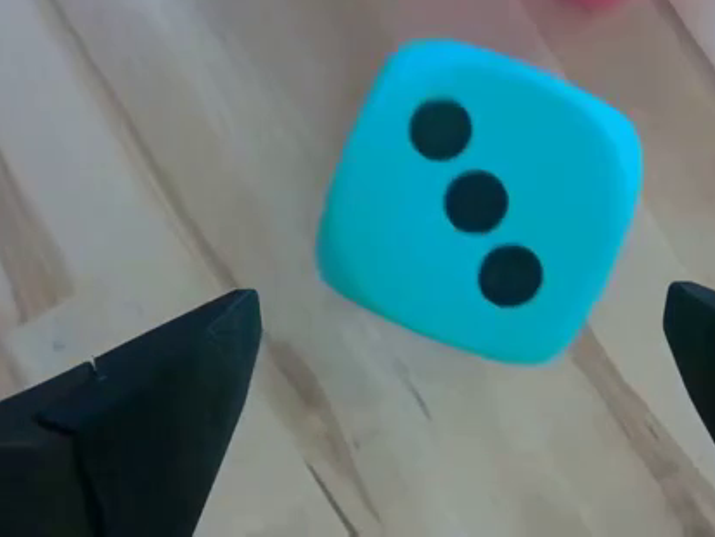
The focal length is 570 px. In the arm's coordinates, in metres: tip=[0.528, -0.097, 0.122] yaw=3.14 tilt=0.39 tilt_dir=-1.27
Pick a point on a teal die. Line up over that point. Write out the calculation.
Teal die: at (476, 226)
Going straight down, the gripper lands at: (480, 291)
Gap right in the image ≈ -0.001 m
Gap up in the image ≈ 0.018 m
Image right, in the arm's axes = (cos(yaw), sin(yaw)) = (cos(3.14), sin(3.14)) = (-1.000, 0.002)
Image up, in the arm's axes = (-sin(yaw), cos(yaw)) = (-0.002, -1.000)
Move = gap right × image right + gap up × image up = -0.001 × (-1.000, 0.002) + 0.018 × (-0.002, -1.000) = (0.001, -0.018) m
Target = tip + move = (0.528, -0.097) + (0.001, -0.018) = (0.529, -0.115) m
Length of the move = √(0.001² + (-0.018)²) = 0.018 m
Lined up already (within 0.02 m)? 0.018 < 0.02, so yes
